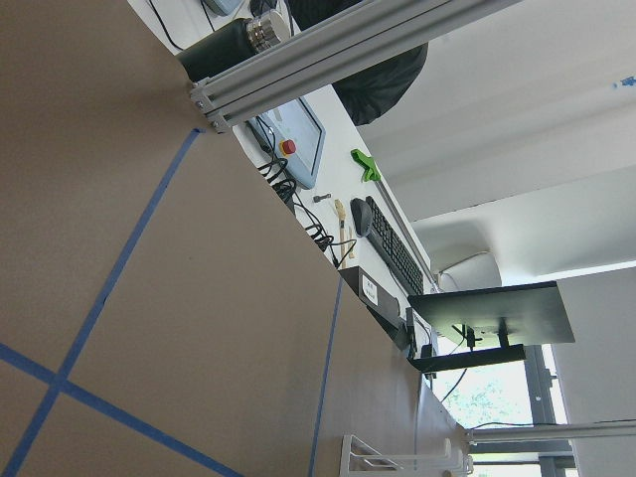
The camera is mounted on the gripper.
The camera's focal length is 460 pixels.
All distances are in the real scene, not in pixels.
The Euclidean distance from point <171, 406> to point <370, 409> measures 475 millimetres.
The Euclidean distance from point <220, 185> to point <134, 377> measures 272 millimetres.
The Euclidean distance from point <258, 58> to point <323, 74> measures 79 millimetres.
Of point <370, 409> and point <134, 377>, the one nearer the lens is point <134, 377>.
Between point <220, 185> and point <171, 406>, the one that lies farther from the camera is point <220, 185>.
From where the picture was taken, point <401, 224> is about 1599 millimetres away.
